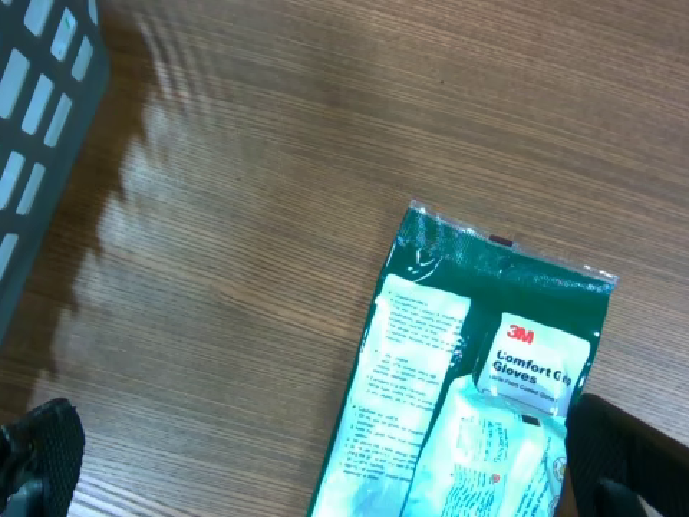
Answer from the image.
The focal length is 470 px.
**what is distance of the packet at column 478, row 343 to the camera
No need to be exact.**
11 inches

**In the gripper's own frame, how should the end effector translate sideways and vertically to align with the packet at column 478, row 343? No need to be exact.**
4 inches right, then 4 inches down

